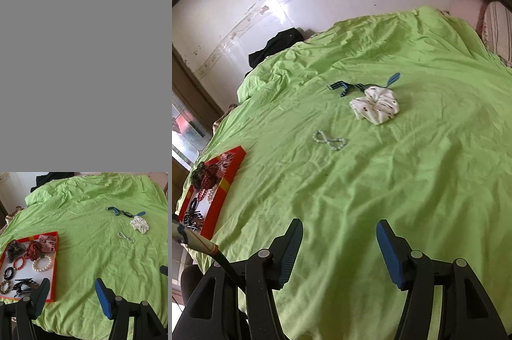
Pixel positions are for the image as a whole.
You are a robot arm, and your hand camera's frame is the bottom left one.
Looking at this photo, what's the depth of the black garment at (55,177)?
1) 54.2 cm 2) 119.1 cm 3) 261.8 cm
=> 1
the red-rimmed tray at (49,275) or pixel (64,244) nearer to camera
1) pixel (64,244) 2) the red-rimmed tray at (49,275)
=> 2
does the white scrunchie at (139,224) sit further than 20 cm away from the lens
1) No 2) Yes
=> 2
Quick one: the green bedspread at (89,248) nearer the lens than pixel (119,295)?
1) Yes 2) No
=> 2
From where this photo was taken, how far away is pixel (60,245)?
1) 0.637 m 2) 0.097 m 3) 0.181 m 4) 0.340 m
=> 4
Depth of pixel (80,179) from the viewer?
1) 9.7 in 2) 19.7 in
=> 2
